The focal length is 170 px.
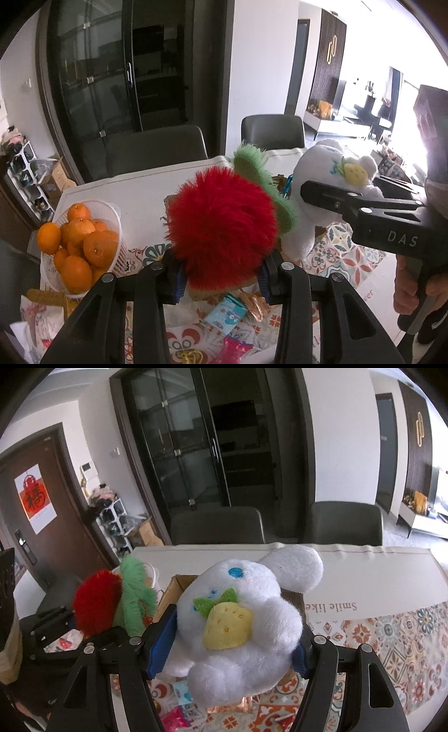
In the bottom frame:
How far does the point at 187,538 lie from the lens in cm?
68.1

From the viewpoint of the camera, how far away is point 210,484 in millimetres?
1429

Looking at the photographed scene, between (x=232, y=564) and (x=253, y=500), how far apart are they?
8.615 feet

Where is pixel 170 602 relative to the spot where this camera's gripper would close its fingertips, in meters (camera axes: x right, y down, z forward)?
(-0.106, 0.041, 0.178)

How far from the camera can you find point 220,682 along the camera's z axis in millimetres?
62

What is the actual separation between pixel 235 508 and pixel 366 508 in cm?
54.7

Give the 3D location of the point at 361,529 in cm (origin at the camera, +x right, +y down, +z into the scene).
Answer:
(53.8, -12.8, 52.6)

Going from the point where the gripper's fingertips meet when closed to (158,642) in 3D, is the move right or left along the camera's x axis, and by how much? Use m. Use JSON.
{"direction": "left", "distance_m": 0.036}

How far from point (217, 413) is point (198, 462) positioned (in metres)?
2.074

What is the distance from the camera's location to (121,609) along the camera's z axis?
0.383 ft

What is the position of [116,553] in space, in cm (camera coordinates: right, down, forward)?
(-136.6, -9.1, 183.4)

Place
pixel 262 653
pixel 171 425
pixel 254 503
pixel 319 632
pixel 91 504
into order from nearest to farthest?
pixel 262 653 < pixel 319 632 < pixel 171 425 < pixel 91 504 < pixel 254 503

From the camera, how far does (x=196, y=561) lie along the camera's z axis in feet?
1.949

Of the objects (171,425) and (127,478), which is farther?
(127,478)

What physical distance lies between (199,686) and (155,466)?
1.755m

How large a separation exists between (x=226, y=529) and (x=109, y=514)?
155.0cm

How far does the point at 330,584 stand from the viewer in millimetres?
412

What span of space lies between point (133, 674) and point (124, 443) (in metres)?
1.801

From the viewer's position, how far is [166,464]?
4.428ft

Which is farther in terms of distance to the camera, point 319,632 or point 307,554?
point 319,632

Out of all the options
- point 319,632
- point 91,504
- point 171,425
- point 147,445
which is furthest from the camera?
point 91,504

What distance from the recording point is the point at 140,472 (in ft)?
4.455

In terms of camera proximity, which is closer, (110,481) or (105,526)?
(110,481)

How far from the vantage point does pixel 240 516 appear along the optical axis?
1.945 ft

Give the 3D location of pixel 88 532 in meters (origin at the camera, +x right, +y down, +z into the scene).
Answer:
(-1.619, -0.329, 1.529)

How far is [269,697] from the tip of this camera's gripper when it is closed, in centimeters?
26.6

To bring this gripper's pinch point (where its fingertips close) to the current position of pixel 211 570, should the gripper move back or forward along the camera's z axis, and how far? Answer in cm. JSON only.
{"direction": "back", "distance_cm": 1.9}
